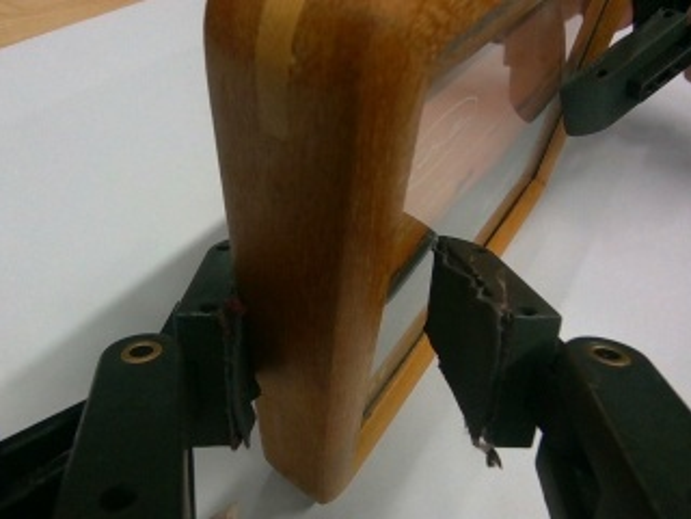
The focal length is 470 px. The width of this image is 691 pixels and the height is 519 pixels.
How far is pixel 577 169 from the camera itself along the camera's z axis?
0.25 meters

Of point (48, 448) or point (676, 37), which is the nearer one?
point (48, 448)

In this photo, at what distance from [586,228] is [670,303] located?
0.04 m

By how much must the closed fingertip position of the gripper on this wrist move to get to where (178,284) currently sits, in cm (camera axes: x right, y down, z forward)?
(-5.9, 0.7, 5.0)

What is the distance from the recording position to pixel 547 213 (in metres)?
0.23

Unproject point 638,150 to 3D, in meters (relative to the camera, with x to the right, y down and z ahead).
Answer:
(0.162, -0.061, 0.276)

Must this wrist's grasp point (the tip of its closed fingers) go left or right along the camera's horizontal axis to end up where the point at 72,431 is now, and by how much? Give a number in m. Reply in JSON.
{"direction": "left", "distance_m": 0.038}

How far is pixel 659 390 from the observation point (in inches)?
2.52

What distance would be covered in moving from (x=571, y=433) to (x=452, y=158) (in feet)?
0.17

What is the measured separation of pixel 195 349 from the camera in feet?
0.24

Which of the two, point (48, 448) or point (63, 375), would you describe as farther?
point (63, 375)

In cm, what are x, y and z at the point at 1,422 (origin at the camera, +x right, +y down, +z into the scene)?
(-9.6, 4.5, 12.1)

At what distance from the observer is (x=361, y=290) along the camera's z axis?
66 millimetres

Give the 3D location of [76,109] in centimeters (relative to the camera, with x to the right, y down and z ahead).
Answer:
(-12.6, -7.0, 20.8)

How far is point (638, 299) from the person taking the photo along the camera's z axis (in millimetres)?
203

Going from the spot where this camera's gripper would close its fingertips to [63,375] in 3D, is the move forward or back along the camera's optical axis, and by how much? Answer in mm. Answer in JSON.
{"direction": "forward", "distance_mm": 22}

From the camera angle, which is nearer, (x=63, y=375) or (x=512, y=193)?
(x=63, y=375)

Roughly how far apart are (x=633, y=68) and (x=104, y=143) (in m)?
0.20

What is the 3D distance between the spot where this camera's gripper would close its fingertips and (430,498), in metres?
0.07

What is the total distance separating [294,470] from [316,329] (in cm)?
4.5

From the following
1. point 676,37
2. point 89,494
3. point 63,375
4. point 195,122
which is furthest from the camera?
point 195,122

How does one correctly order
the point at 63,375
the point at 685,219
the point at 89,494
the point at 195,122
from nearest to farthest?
the point at 89,494
the point at 63,375
the point at 195,122
the point at 685,219

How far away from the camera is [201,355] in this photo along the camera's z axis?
7.2 centimetres

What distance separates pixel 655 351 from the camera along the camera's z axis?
187 mm

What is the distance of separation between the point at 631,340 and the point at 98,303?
19.6cm

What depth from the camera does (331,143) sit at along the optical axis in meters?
0.05

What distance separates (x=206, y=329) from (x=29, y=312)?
109 mm
